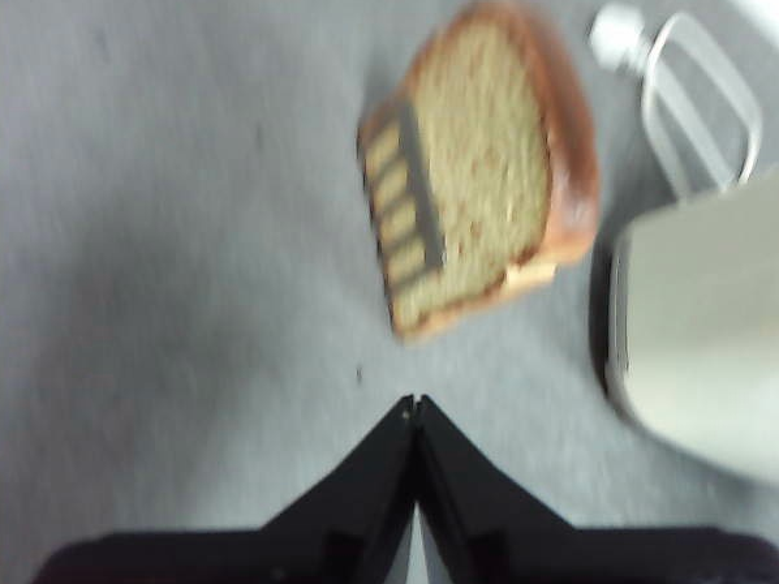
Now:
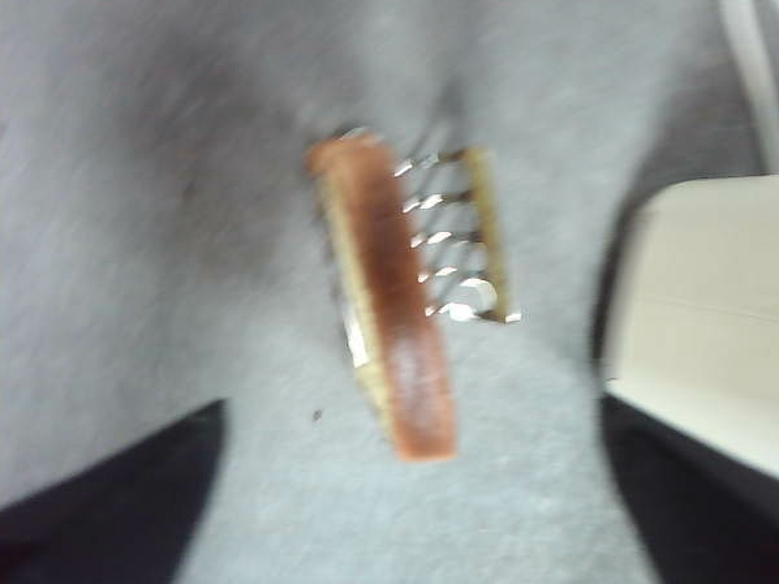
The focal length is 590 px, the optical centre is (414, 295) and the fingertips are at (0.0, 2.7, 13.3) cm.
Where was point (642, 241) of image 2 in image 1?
[623, 259]
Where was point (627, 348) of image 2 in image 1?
[627, 333]
